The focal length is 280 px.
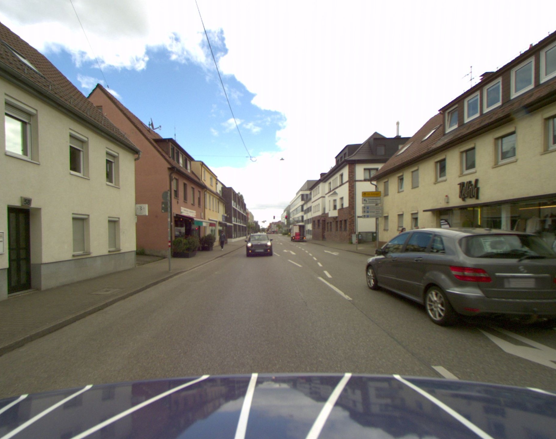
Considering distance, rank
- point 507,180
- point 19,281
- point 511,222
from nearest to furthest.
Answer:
point 19,281 < point 507,180 < point 511,222

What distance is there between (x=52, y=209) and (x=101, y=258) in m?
2.67

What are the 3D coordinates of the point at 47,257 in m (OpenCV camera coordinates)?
(-6.26, 1.03, 6.92)

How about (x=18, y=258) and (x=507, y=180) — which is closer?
(x=18, y=258)

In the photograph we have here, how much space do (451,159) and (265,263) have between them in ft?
36.1

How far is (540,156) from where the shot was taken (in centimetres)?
1065

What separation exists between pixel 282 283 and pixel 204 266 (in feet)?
22.1

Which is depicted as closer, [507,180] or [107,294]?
[107,294]

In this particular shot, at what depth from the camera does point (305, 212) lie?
77.0 metres

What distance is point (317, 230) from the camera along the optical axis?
1981 inches

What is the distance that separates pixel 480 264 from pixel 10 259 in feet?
31.0

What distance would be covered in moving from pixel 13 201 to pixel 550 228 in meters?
17.2

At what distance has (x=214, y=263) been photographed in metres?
15.6

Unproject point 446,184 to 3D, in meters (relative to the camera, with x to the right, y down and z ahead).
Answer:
(8.81, -1.82, 15.67)

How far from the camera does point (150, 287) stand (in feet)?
27.3

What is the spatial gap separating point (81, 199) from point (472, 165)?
1767 centimetres

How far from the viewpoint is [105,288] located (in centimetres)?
792

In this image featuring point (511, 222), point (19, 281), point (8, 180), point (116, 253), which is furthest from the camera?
point (511, 222)

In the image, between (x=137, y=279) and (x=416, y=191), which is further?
(x=416, y=191)

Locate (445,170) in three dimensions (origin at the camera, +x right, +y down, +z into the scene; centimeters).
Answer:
(994, -287, 1778)

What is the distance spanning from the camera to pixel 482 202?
13.2 metres

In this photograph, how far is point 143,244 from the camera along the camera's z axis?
1594cm

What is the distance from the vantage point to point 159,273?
10970 millimetres
